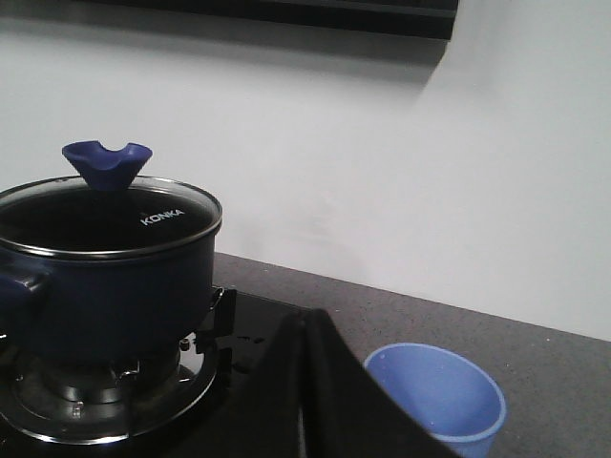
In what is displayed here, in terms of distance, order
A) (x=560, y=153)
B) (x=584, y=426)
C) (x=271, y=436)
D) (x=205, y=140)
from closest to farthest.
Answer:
(x=271, y=436), (x=584, y=426), (x=560, y=153), (x=205, y=140)

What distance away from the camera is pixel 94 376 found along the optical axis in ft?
1.146

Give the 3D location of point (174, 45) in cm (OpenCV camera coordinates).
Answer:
(-16.1, -21.6, 59.3)

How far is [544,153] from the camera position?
506 millimetres

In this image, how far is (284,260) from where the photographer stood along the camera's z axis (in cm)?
64.3

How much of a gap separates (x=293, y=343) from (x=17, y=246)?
0.252m

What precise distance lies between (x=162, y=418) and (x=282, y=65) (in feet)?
1.305

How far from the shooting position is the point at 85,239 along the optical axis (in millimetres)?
297

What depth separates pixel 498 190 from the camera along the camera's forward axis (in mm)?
532

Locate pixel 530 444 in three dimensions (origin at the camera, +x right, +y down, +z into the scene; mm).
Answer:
(188, 187, 392)

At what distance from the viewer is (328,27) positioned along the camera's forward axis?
471 millimetres

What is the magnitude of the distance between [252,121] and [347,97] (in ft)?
0.409

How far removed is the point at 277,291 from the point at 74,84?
1.308 ft

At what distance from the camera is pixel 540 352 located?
515mm

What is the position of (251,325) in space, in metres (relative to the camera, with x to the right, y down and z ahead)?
(-0.054, 0.114, 0.496)

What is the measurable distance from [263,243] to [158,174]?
0.179 meters

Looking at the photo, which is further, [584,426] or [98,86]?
[98,86]

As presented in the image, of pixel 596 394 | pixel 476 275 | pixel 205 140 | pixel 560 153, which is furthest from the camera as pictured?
pixel 205 140

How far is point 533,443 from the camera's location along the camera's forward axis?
0.393m

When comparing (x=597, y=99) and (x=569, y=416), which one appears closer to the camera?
(x=569, y=416)

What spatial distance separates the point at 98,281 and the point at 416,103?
1.260 ft

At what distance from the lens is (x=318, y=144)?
0.577m

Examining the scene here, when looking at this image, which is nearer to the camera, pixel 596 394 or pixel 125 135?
pixel 596 394
